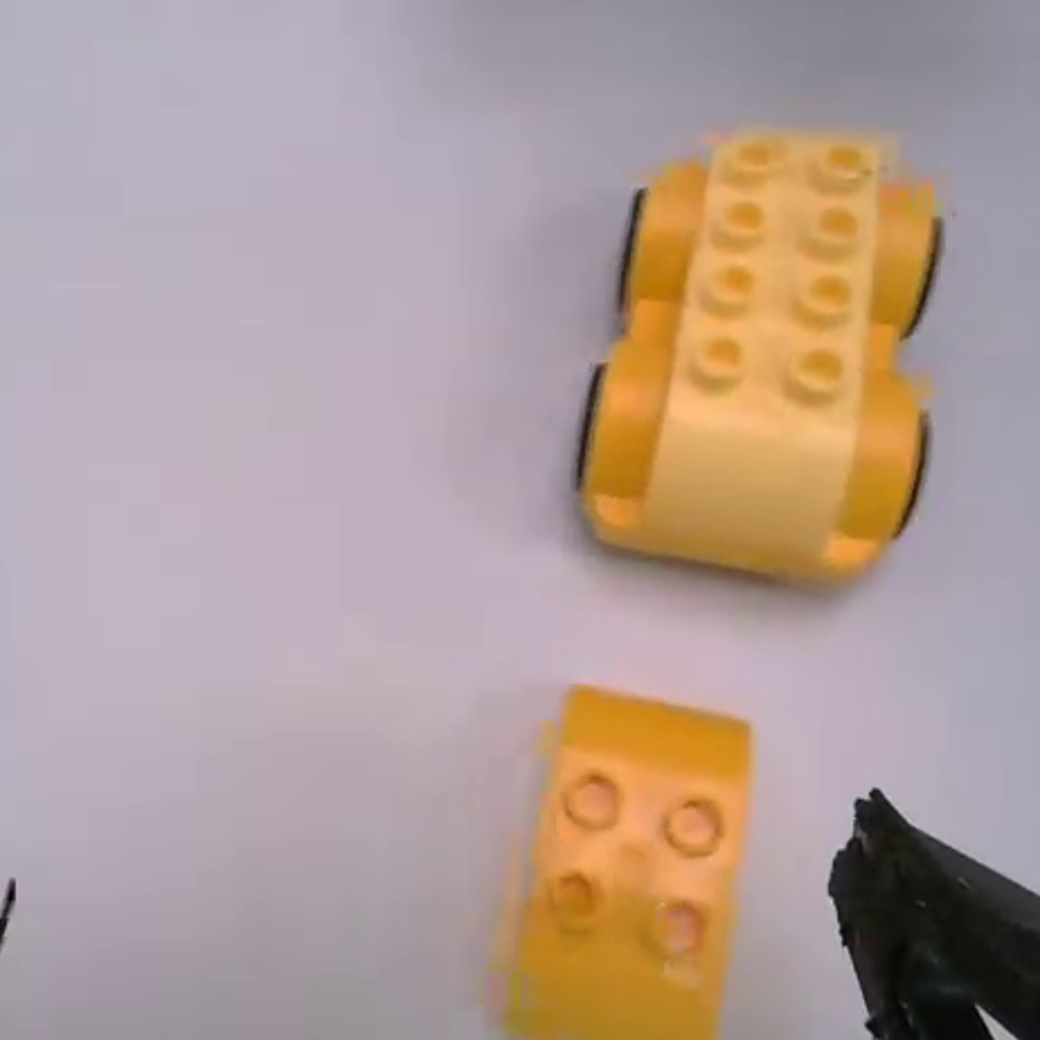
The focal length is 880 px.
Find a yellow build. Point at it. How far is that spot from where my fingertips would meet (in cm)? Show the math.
Where the fingertips would meet: pixel (399, 867), depth: about 9.5 cm
Yellow build: pixel (752, 440), depth: about 15.0 cm
Forward = object depth - fingertip depth = 15.0 - 9.5 = 5.5 cm
Right of the fingertips: about 6.1 cm
Down from the fingertips: about -5.3 cm
Distance = sqrt(forward^2 + right^2 + down^2) = sqrt(5.5^2 + 6.1^2 + (-5.3)^2) = 9.8 cm
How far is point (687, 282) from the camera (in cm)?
16.5
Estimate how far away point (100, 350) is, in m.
0.234
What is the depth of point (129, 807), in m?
0.181
